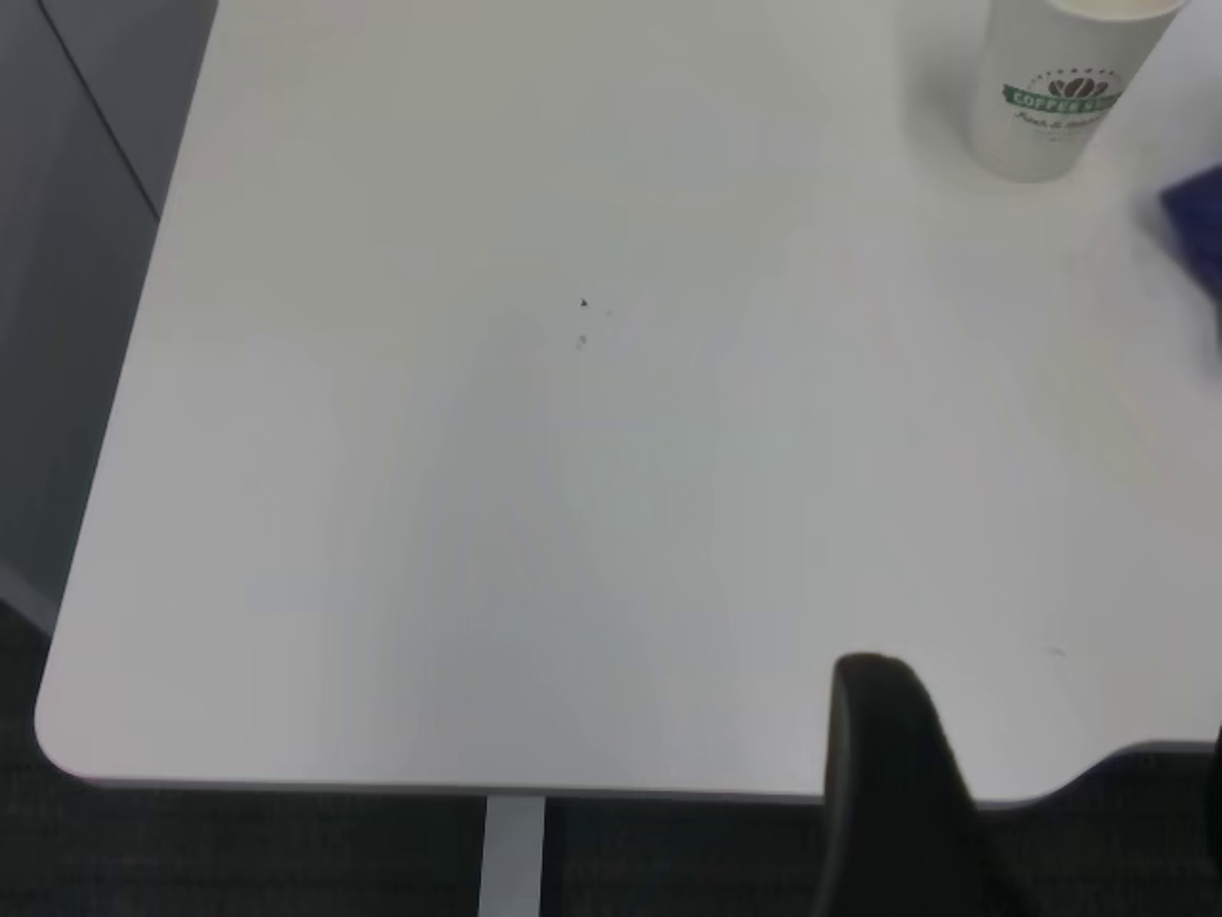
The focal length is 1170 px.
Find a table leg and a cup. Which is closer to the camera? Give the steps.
Table leg: pixel (510, 874), depth ≈ 117.2 cm
Cup: pixel (1062, 58), depth ≈ 52.0 cm
Compare the depths: 52.0 < 117.2
Answer: cup
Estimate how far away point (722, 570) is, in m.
0.509
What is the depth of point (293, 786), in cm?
47.8
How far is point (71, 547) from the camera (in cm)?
94.5
